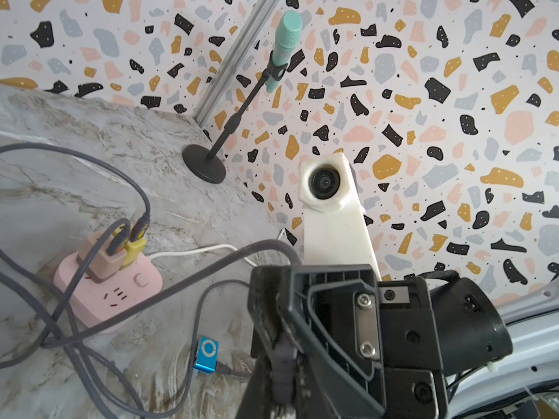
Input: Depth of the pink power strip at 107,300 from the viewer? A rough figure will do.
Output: About 31 centimetres
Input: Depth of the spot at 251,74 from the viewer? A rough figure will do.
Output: About 76 centimetres
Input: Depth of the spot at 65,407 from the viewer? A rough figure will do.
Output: About 26 centimetres
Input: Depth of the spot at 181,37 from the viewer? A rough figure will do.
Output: About 63 centimetres
